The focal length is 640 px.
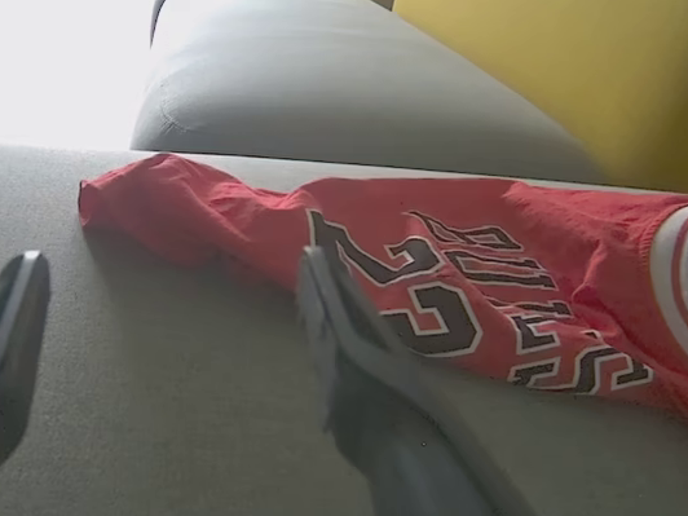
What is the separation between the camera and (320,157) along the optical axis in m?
0.752

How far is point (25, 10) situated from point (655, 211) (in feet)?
8.883

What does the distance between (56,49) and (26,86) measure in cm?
43.7

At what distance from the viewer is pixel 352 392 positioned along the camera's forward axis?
8.7cm

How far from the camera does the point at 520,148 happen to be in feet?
2.761

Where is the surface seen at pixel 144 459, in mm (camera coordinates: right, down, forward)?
(-83, 86, 269)

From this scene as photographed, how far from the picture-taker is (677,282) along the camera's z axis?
0.368 meters

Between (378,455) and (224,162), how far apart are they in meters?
0.480

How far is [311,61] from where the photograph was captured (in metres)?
0.904

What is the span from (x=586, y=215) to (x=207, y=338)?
22.8 cm

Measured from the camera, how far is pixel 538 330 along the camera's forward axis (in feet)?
1.160

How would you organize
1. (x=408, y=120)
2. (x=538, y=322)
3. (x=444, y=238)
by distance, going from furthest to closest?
(x=408, y=120) > (x=444, y=238) > (x=538, y=322)

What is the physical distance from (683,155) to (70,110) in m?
1.354

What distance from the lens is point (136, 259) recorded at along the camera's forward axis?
1.237 feet

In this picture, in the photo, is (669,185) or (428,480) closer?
(428,480)

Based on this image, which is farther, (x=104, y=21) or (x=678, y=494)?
(x=104, y=21)

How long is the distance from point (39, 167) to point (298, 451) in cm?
32.4

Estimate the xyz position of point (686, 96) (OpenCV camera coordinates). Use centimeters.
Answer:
(37.7, -18.6, 80.7)

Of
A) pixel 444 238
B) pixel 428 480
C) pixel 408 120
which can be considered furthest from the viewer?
pixel 408 120

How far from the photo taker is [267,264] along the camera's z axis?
1.122 feet

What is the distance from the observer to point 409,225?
16.04 inches

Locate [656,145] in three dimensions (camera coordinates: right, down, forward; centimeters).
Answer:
(35.7, -13.6, 84.3)

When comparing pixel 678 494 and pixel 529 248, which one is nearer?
pixel 678 494
